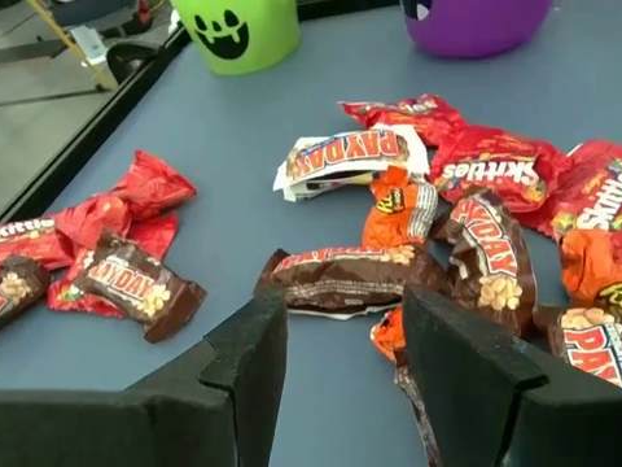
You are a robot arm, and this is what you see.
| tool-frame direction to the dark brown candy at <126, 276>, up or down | down |
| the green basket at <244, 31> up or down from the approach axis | up |
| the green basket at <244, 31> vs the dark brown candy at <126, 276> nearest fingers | dark brown candy |
